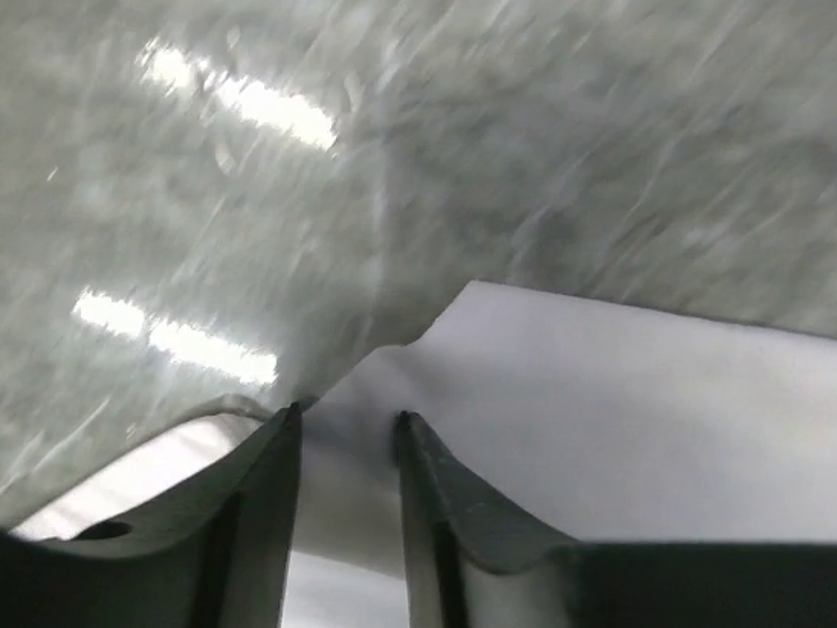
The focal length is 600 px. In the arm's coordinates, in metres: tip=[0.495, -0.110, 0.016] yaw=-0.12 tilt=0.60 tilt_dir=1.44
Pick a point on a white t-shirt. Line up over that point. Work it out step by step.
White t-shirt: pixel (619, 425)
Spot straight below the gripper: (348, 420)
Error right in the image ~ 0.067 m
Error up in the image ~ 0.001 m
Image right, in the arm's axes = (cos(yaw), sin(yaw)) = (cos(-0.12), sin(-0.12)) = (0.993, -0.120)
Image up, in the arm's axes = (-sin(yaw), cos(yaw)) = (0.120, 0.993)
Move = error right * image right + error up * image up = 0.067 * (0.993, -0.120) + 0.001 * (0.120, 0.993) = (0.067, -0.007) m
Goal = tip + move = (0.495, -0.110) + (0.067, -0.007) = (0.562, -0.117) m
Distance to move = sqrt(0.067**2 + (-0.007)**2) = 0.067 m
Lined up already (within 0.02 m)? 0.067 >= 0.02, so no
